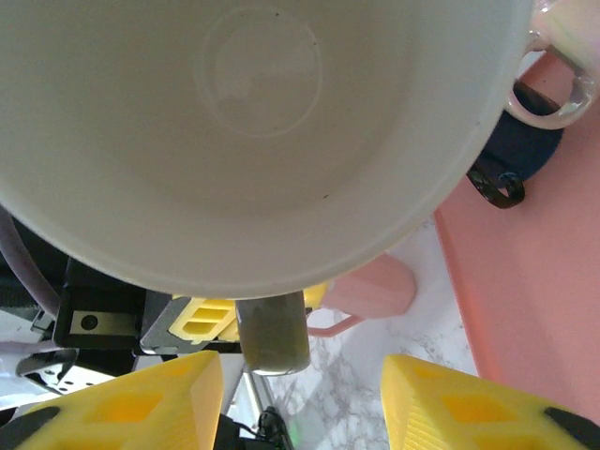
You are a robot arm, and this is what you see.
The dark mug at pixel 517,150 stays where it is. Does the pink tray at pixel 523,262 need to move up or down in the image to get there?
[A] up [B] down
A

Tell me which way the pink tray at pixel 523,262 should move sideways to be centred in the frame.
[A] left [B] right
A

Is the gripper to the left or right of the dark mug at pixel 517,150 in the image?
[A] right [B] left
B

